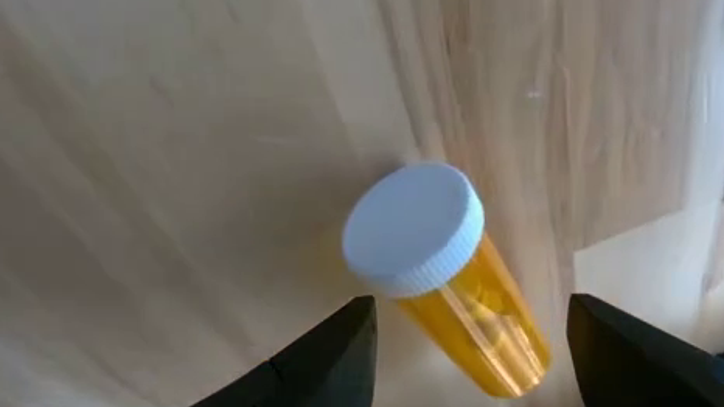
left-right and up-down from the gripper's centerline to the orange medicine bottle @ (420,253) (centimetres; count right and down as positive): -1.3, -2.1
